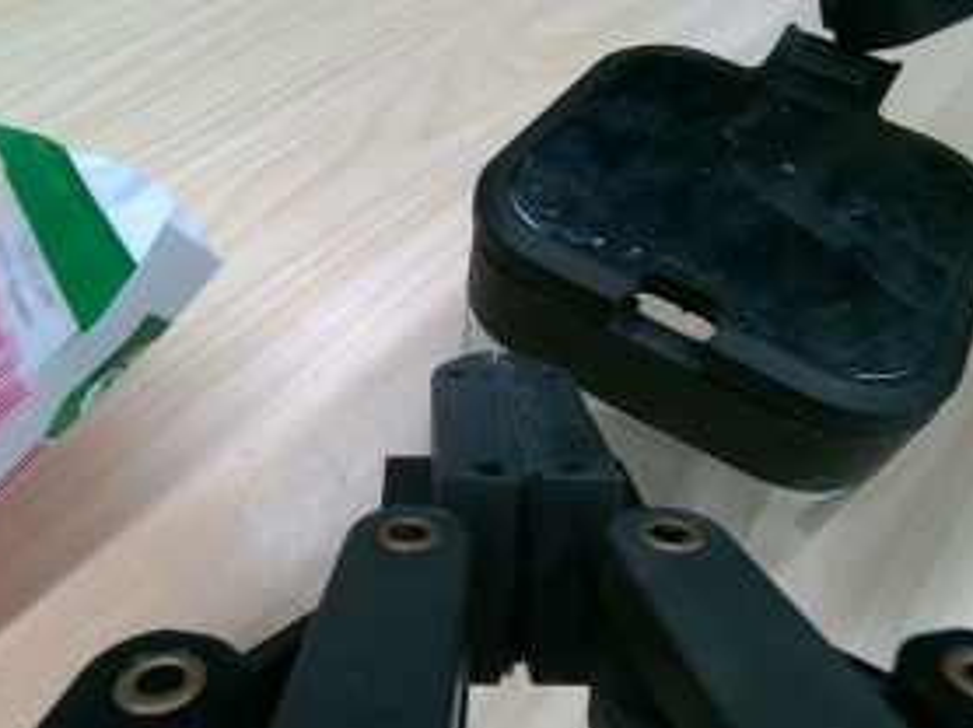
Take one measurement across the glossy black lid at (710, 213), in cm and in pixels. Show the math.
Actual size ≈ 7.3 cm
Opposite edges: (529, 123), (970, 344)
Size in pixels = √((970 − 529)² + (344 − 123)²) = 493 px
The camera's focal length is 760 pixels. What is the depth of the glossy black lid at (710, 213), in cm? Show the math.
Distance from the camera = focal length × actual size ÷ size in pixels = 760 × 7.3 ÷ 493 = 11.3 cm
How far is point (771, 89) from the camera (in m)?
0.14
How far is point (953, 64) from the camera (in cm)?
32.8
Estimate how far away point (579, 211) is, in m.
0.11
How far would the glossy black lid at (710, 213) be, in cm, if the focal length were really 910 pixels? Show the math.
Distance from the camera = focal length × actual size ÷ size in pixels = 910 × 7.3 ÷ 493 = 13.5 cm
